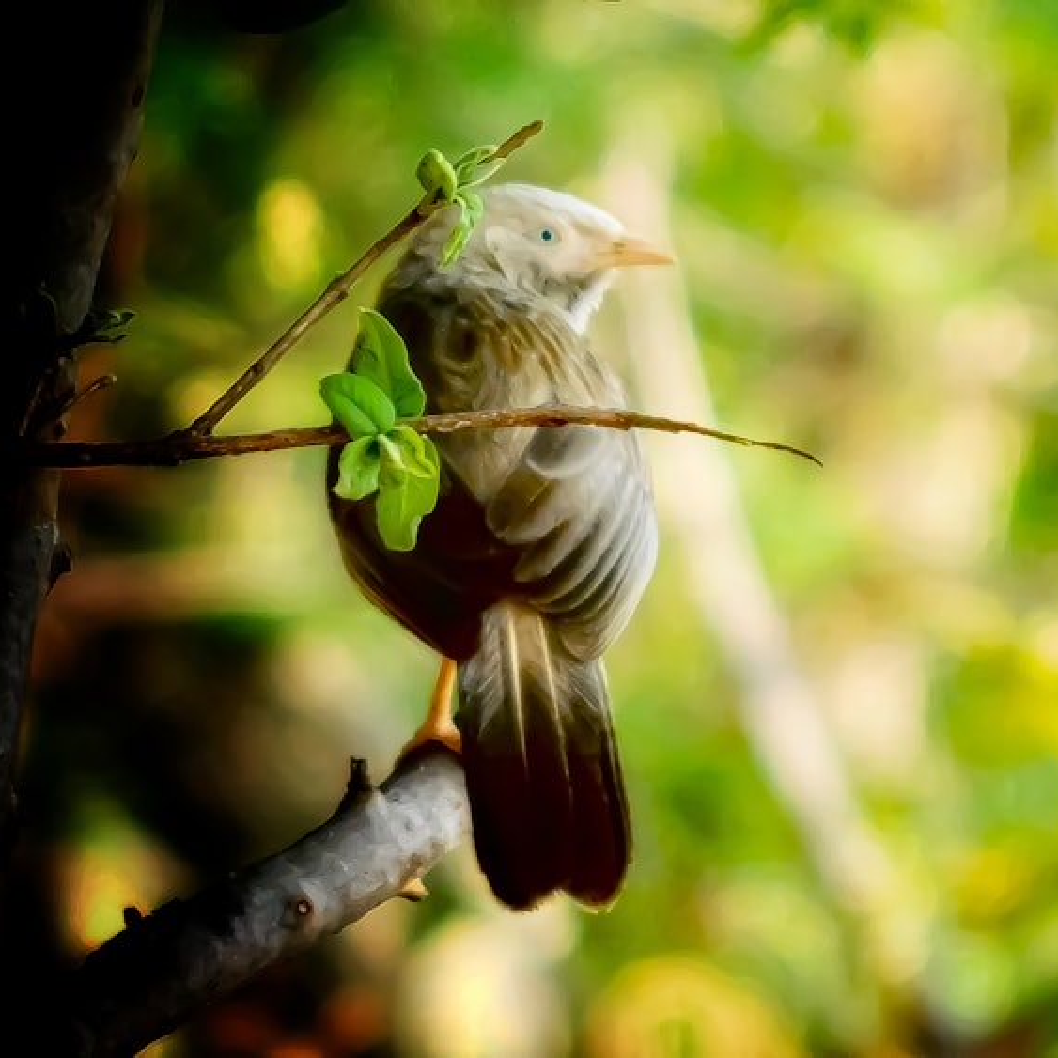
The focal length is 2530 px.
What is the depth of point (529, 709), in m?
0.745
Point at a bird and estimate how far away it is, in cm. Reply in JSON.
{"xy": [519, 532], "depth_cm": 75.9}
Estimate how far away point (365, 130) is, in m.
1.089
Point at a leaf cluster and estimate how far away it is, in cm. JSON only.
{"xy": [384, 433], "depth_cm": 64.6}
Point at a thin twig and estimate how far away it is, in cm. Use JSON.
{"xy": [335, 433], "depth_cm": 64.3}
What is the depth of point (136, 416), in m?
1.074
